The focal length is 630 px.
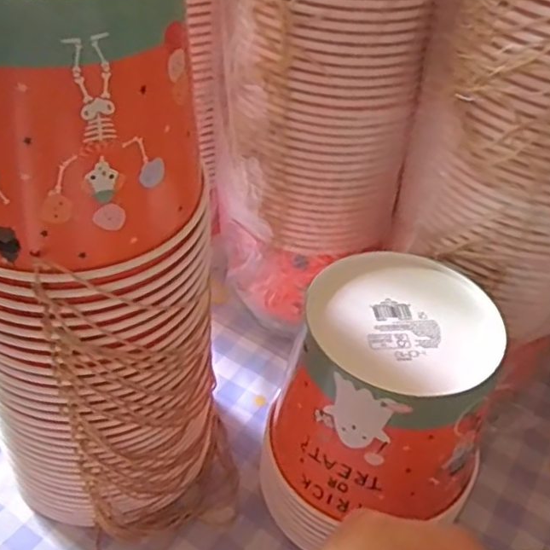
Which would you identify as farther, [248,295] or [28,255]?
[248,295]

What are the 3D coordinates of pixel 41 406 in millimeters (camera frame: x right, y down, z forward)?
(-144, 81, 388)

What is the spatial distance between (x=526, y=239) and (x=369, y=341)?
0.418 ft

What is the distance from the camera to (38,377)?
36.9 centimetres

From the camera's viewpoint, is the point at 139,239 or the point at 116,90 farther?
the point at 139,239

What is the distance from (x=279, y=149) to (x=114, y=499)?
291mm

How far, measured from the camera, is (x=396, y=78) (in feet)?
1.449

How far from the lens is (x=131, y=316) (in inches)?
14.10

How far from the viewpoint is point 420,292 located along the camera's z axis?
1.454ft

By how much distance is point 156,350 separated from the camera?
388mm

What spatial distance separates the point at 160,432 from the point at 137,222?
0.182 metres

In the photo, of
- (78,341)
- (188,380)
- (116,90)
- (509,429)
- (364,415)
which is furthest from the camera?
(509,429)

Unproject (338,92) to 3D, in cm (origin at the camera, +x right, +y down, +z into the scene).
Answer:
(4.6, -13.2, 44.9)

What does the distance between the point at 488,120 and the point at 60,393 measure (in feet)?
1.016

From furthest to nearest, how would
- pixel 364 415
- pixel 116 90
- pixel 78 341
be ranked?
pixel 364 415 → pixel 78 341 → pixel 116 90

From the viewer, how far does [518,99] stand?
369mm

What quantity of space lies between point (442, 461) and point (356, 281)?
0.431 ft

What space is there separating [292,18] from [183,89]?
0.142m

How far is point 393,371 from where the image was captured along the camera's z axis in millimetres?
388

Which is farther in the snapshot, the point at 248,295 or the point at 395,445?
the point at 248,295

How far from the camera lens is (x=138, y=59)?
0.278 m

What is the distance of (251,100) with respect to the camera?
469 millimetres

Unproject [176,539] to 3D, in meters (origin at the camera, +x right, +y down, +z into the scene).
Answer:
(-0.076, 0.204, 0.489)
